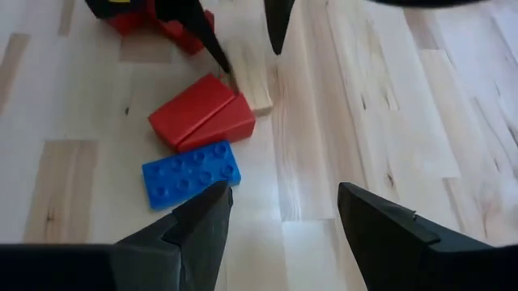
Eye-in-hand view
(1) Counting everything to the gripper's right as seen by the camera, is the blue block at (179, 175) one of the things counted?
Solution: no
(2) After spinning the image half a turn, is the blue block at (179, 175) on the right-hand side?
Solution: yes
